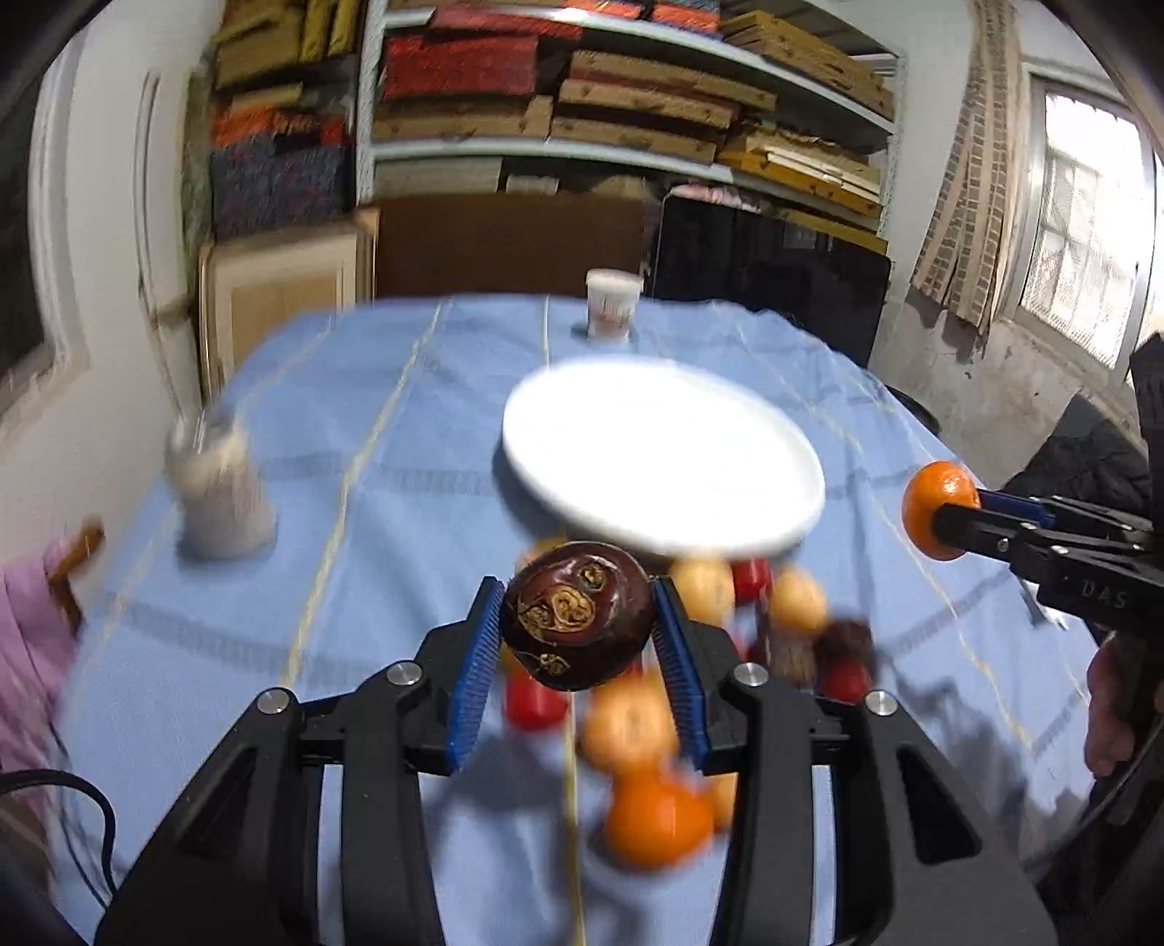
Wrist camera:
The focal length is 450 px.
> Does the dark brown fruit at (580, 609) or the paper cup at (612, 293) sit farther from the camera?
the paper cup
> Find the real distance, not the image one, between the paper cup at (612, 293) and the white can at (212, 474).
462 millimeters
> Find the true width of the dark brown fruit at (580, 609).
39 millimeters
